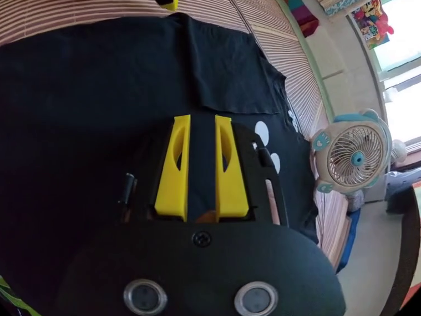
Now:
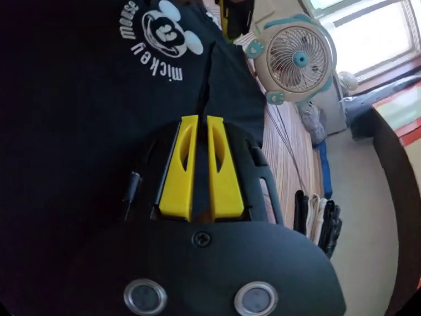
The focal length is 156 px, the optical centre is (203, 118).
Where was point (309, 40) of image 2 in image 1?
[371, 139]
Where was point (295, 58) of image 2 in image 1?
[353, 158]
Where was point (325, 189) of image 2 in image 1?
[342, 260]
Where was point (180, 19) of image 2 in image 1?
[268, 138]
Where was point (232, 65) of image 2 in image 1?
[297, 171]
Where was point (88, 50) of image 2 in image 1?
[201, 204]
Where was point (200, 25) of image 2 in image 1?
[282, 134]
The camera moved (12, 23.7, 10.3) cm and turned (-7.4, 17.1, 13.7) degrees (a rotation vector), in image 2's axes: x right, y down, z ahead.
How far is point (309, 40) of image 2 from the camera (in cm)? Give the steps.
Same point in image 1: (371, 139)
Lens distortion: too large to triangulate
Depth: about 62.3 cm
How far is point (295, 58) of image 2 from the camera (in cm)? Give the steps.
Same point in image 1: (353, 158)
Lens distortion: too large to triangulate
Depth: about 64.0 cm
